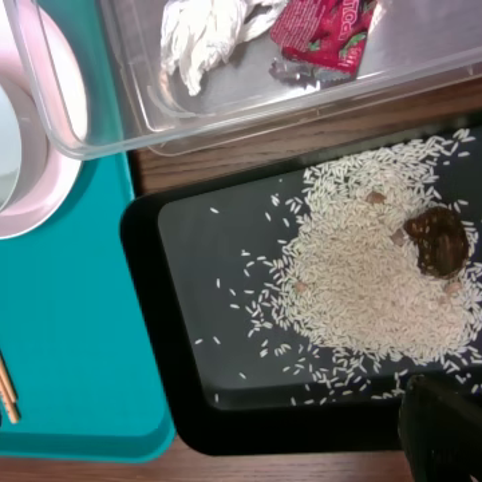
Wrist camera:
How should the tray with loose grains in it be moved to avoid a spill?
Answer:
Keep it level and move slowly.
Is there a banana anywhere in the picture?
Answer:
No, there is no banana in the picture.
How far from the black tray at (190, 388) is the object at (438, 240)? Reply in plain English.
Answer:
Straight-line distance, the object at (438, 240) to the black tray at (190, 388): 20.1 cm.
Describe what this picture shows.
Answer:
A black tray holding a pile of white rice-like grains and a dark brown object sits on a wooden surface beside a teal tray with dishes and a clear bin with a red wrapper and crumpled white material.
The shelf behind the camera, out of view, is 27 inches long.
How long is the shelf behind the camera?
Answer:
The shelf behind the camera is 27 inches long.
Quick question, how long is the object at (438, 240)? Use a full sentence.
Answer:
The longest measurement of the object at (438, 240) is around 4.1 cm.
